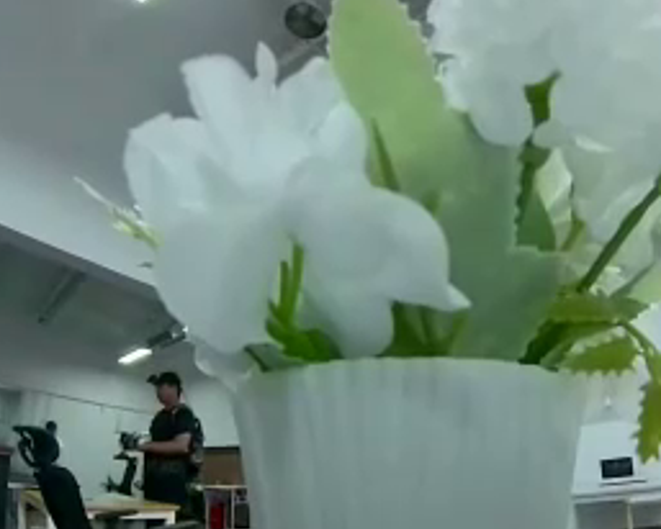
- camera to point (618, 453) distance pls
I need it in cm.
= 270.5
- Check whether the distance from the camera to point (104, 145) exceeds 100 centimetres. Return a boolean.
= True
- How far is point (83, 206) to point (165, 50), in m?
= 1.245
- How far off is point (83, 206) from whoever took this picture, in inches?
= 100.6
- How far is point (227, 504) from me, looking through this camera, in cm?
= 523.4
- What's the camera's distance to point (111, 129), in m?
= 2.829
